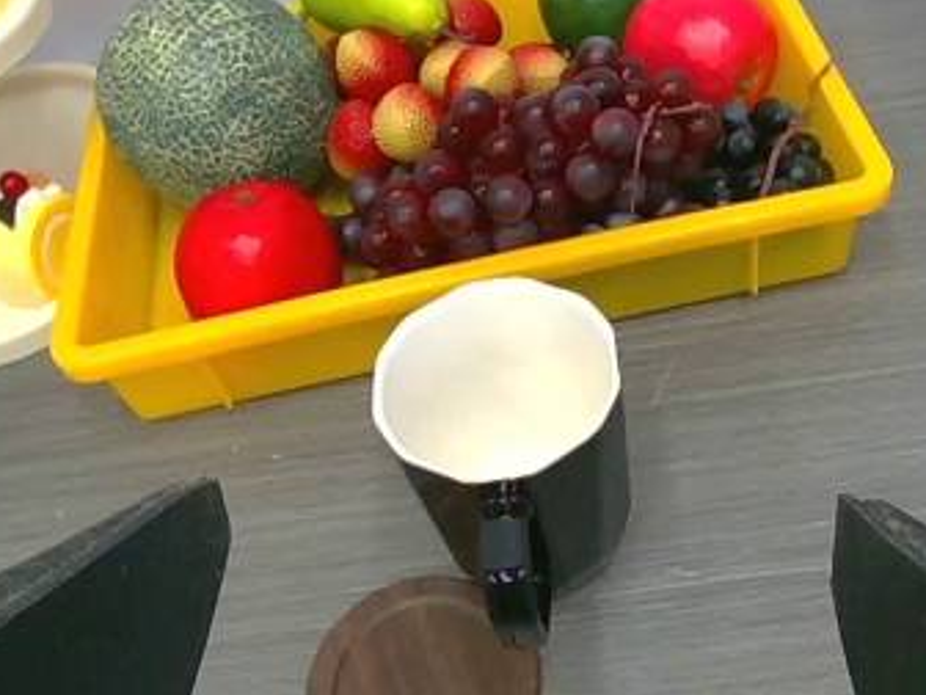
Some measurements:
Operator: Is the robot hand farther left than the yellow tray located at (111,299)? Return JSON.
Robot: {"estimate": false}
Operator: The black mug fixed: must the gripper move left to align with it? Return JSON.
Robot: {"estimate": true}
